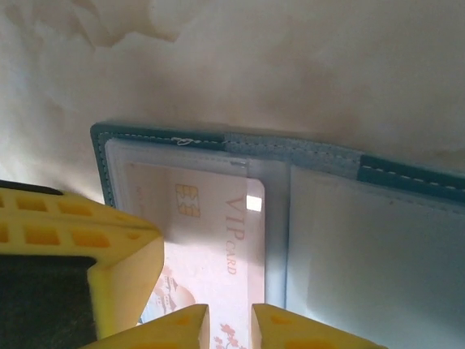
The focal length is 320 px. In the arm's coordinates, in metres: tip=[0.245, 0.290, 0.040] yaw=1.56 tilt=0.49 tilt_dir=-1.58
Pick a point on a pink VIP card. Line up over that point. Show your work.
Pink VIP card: at (208, 214)
Where the gripper would land: (258, 278)
Error right in the picture ≈ -0.019 m
Error up in the picture ≈ 0.020 m
Picture right, in the arm's axes = (cos(yaw), sin(yaw)) = (cos(1.56), sin(1.56)) = (0.011, 1.000)
Picture up, in the arm's axes = (-sin(yaw), cos(yaw)) = (-1.000, 0.011)
Move = error right * picture right + error up * picture up = -0.019 * (0.011, 1.000) + 0.020 * (-1.000, 0.011) = (-0.020, -0.019) m
New position = tip + move = (0.245, 0.290) + (-0.020, -0.019) = (0.225, 0.271) m
Length of the move = sqrt((-0.020)^2 + (-0.019)^2) = 0.028 m
Lined up already (within 0.02 m)? 0.028 >= 0.02, so no
